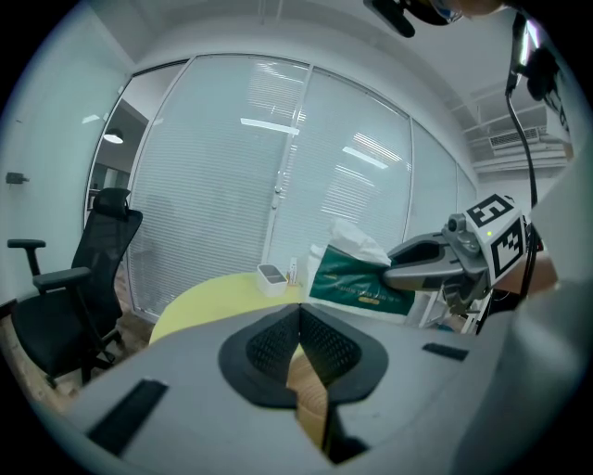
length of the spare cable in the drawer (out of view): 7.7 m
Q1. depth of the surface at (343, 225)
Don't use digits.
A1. One hundred seventy-five millimetres

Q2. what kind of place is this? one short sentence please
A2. it looks like an office room with glass partitions and blinds.

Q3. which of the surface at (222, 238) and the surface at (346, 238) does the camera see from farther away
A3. The surface at (222, 238)

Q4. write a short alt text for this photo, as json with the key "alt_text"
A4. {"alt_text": "fisheye view of an office with a gripper holding a green and white pack above a table"}

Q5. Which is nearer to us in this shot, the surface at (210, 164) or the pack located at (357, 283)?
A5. The pack located at (357, 283)

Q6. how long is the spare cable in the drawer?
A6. 7.7 m

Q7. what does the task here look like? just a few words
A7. handling a soft pack with grippers

